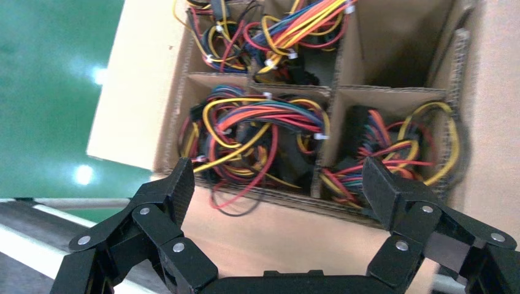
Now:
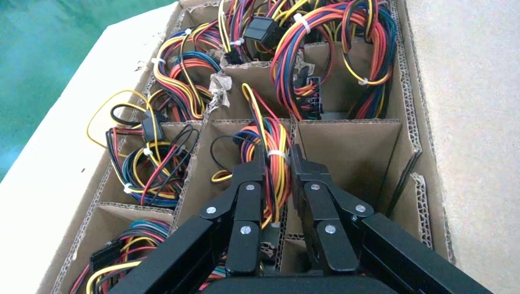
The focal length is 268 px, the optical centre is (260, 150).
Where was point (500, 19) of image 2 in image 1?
out of view
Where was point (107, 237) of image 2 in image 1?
[196, 100]
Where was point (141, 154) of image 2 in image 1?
[214, 31]
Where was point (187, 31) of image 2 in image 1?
out of view
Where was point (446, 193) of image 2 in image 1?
[485, 41]
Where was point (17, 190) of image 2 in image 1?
[122, 69]
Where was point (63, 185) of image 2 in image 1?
[157, 62]
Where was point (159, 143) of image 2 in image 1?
[227, 21]
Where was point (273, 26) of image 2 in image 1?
out of view
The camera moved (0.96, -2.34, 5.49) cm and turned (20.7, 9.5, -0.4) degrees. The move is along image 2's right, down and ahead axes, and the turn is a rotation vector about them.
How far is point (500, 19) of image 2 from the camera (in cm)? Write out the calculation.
Match in image 1: out of view, so can't triangulate
Depth ≈ 18.4 cm
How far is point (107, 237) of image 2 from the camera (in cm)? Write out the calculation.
Match in image 1: (196, 100)
Lens distortion: small
Without the rotation = (196, 100) rotated by (-20.7, -9.5, 0.4) degrees = (146, 197)
Disparity in y = 197 - 237 = -40 px
Pixels from centre = 197 - 150 = 47 px
Depth = (focal length × move down - pixels from centre × move ahead) / disparity = (268 × (-2.34) - 47 × 5.49) / (-40) = (-627.12 - 258.03) / (-40) = -885.15 / (-40) = 22.1 cm
